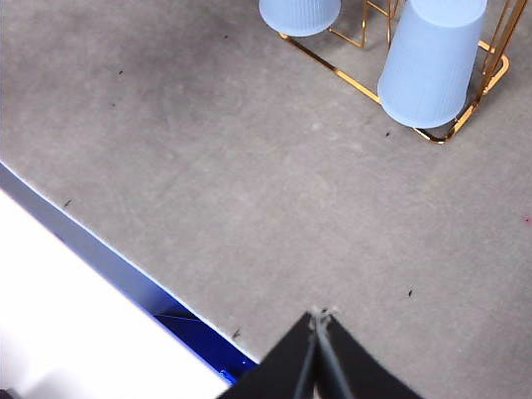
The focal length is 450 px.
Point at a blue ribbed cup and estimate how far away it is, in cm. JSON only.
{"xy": [423, 84], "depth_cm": 36.7}
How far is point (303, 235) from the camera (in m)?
0.429
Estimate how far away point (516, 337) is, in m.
0.393
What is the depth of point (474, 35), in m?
0.331
